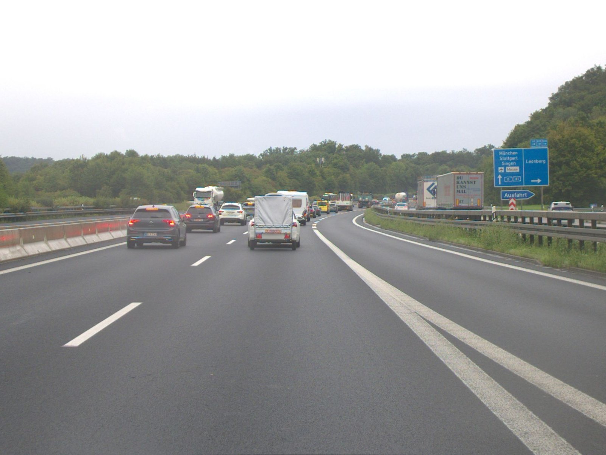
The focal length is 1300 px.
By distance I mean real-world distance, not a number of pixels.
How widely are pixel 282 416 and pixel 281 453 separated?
4.92 feet

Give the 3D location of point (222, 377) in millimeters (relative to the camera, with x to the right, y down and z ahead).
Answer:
(-709, 1314, 11438)

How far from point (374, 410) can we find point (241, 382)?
1.74m

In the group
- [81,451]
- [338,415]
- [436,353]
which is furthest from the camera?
[436,353]

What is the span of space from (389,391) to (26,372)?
3.39 metres

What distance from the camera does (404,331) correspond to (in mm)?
15753

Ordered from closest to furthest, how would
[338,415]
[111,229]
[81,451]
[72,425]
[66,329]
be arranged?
[81,451]
[72,425]
[338,415]
[66,329]
[111,229]

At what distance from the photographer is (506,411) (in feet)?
31.8

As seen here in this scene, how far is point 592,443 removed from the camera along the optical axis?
848 cm

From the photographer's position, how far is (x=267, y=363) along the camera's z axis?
40.5 ft

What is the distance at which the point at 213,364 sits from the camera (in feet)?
40.3

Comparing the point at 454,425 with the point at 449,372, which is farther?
the point at 449,372

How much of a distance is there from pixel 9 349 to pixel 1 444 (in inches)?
215

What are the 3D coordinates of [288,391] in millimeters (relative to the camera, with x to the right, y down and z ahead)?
(-120, 1328, 10605)

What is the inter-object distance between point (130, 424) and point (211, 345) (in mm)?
4631

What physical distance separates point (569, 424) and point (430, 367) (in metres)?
3.31

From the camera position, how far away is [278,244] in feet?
138

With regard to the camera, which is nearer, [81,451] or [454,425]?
[81,451]

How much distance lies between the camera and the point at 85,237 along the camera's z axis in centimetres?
4397

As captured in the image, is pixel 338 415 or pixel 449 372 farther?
pixel 449 372

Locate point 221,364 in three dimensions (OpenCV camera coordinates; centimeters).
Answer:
(-78, 131, 1251)

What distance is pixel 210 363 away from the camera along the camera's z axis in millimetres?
12566

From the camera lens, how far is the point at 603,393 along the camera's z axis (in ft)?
35.2
